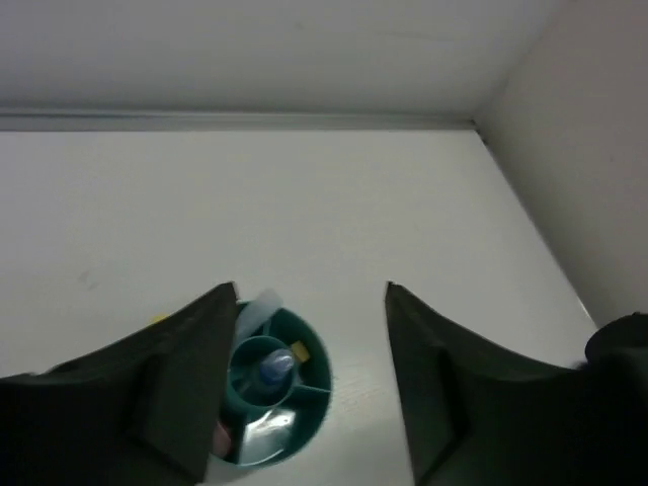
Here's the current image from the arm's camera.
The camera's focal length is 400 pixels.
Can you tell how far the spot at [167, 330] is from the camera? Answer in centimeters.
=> Approx. 9.8 centimetres
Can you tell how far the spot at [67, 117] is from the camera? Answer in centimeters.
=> Approx. 54.0 centimetres
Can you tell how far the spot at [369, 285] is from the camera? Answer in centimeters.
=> Approx. 56.6 centimetres
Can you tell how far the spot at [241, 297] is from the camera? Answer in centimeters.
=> Approx. 49.3 centimetres
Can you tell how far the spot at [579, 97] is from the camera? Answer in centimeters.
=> Approx. 73.8 centimetres
